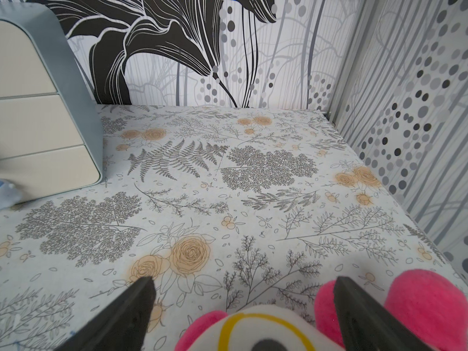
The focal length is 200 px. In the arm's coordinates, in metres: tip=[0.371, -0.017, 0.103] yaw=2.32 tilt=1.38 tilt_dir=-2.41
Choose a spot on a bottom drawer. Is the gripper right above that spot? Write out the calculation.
Bottom drawer: pixel (46, 173)
Going straight down, the gripper lands at: (237, 347)
Gap right in the image ≈ -0.220 m
Gap up in the image ≈ 0.129 m
Image right, in the arm's axes = (cos(yaw), sin(yaw)) = (cos(2.32), sin(2.32)) = (-0.681, 0.732)
Image up, in the arm's axes = (-sin(yaw), cos(yaw)) = (-0.732, -0.681)
Move = gap right × image right + gap up × image up = -0.220 × (-0.681, 0.732) + 0.129 × (-0.732, -0.681) = (0.055, -0.249) m
Goal = tip + move = (0.371, -0.017) + (0.055, -0.249) = (0.426, -0.266) m
Distance to move = √(0.055² + (-0.249)²) = 0.255 m
Lined up (within 0.02 m)? 0.255 ≥ 0.02, so no
